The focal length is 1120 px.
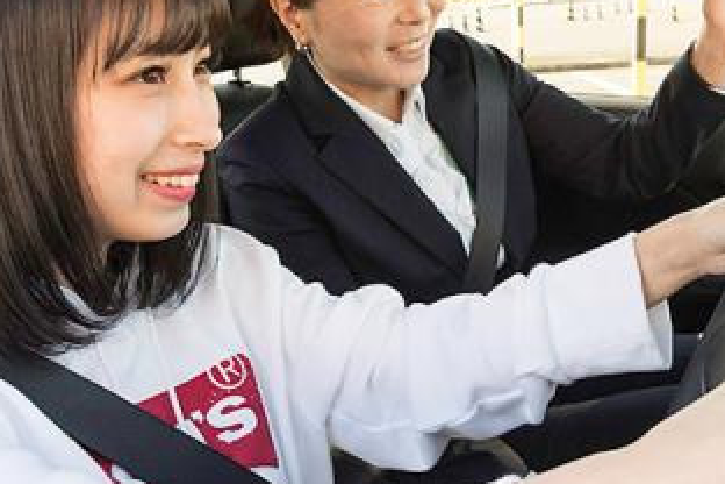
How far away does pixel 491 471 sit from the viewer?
1.37m

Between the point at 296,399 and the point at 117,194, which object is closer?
the point at 117,194

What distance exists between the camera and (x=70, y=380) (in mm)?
865

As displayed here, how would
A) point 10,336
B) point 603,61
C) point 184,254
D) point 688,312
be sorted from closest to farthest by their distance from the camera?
point 10,336
point 184,254
point 688,312
point 603,61

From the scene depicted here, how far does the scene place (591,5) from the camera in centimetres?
605

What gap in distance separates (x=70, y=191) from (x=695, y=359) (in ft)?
1.74

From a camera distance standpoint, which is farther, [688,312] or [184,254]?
[688,312]

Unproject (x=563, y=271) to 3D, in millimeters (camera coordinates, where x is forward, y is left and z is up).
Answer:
(1057, -191, -28)

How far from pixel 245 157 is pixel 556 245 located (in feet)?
2.35

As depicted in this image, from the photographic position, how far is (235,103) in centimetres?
224

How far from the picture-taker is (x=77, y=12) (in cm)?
85

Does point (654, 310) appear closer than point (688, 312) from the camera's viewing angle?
Yes

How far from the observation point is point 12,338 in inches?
33.6

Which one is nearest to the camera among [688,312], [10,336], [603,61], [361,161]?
[10,336]

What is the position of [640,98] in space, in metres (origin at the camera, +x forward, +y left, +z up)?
(2.41, -0.60, 0.31)

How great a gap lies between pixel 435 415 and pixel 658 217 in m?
1.11

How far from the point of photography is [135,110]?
34.6 inches

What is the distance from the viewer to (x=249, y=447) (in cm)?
101

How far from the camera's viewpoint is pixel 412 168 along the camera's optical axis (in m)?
1.70

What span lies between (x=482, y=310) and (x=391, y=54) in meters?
0.66

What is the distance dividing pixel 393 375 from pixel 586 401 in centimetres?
69

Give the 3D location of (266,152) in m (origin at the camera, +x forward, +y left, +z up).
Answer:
(1.63, 0.14, 0.13)

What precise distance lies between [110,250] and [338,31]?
2.41ft
